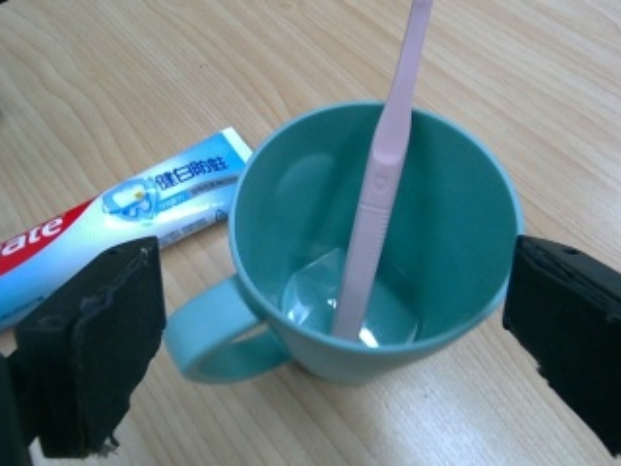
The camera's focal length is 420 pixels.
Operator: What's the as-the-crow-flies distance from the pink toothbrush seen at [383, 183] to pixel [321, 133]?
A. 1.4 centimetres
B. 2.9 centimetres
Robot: B. 2.9 centimetres
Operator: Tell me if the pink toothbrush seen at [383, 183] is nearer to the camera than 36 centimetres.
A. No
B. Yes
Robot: B. Yes
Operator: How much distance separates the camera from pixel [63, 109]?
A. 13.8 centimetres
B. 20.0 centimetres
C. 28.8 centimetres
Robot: C. 28.8 centimetres
